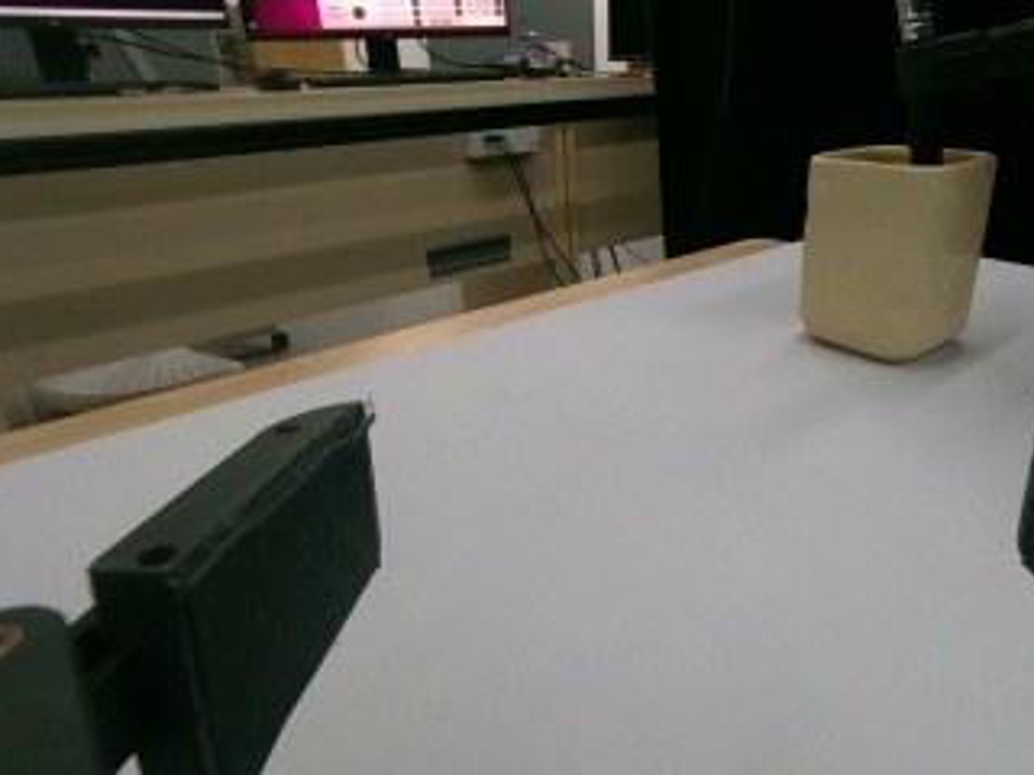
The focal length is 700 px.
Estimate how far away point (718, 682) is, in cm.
20.0
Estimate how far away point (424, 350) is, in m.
0.44
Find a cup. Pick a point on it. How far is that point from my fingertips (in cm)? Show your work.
Where the fingertips would meet: at (681, 434), depth ≈ 11.4 cm
Cup: at (893, 211), depth ≈ 36.4 cm
Forward = object depth - fingertip depth = 36.4 - 11.4 = 25.0 cm
Right of the fingertips ≈ 13.2 cm
Down from the fingertips ≈ -9.9 cm
Distance = sqrt(forward^2 + right^2 + down^2) = sqrt(25.0^2 + 13.2^2 + (-9.9)^2) = 30.0 cm
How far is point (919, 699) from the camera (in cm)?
19.3
